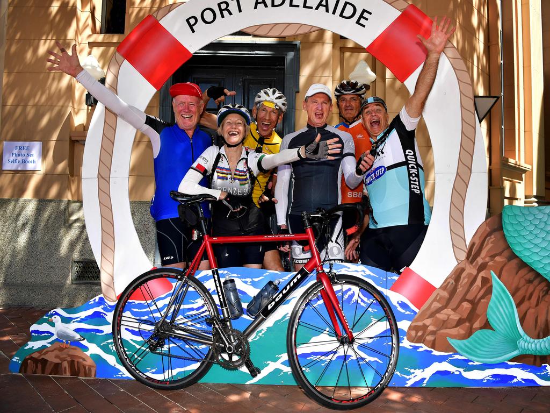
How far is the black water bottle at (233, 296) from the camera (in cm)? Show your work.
Edge pixels: (227, 277), (237, 318)
Real span ≈ 28.2 cm
Span in pixels = √((237 − 227)² + (318 − 277)²) = 42 px
Focal length ≈ 450 px
Depth = focal length × real span ÷ span in pixels = 450 × 28.2 ÷ 42 = 302.1 cm
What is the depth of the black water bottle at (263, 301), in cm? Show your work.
Edge pixels: (279, 279), (247, 314)
Real span ≈ 31.8 cm
Span in pixels = √((279 − 247)² + (314 − 279)²) = 47 px
Depth = focal length × real span ÷ span in pixels = 450 × 31.8 ÷ 47 = 304.5 cm
